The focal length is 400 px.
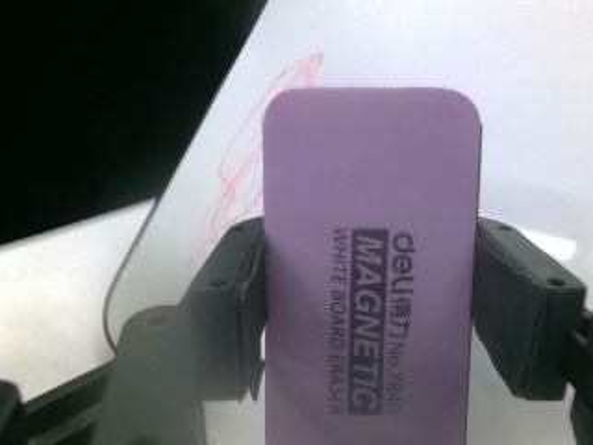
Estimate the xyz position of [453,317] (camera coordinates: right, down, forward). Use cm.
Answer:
(3.4, 2.1, 8.4)

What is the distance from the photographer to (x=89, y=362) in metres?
0.276

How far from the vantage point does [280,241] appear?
88 mm

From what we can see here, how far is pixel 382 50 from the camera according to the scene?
0.209 m

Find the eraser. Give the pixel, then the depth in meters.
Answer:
[369, 258], 0.085 meters

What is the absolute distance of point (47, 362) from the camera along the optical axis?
277 mm

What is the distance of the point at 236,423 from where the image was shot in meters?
0.185

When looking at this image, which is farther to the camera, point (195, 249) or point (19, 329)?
point (19, 329)

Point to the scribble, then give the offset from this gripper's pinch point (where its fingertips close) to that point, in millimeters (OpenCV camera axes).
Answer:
[249,175], offset (-45, -33, 121)

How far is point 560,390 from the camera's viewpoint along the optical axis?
0.068 m

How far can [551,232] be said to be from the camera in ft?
0.451

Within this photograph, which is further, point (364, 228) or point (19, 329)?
point (19, 329)

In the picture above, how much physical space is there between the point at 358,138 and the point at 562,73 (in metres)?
0.123

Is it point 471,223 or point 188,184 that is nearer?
point 471,223

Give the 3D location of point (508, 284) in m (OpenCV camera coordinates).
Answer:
(0.040, 0.012, 0.073)

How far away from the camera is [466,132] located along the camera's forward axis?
0.084 m

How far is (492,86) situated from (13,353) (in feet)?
1.089

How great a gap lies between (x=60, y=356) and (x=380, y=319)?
271mm

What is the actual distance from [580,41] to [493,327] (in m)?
0.143
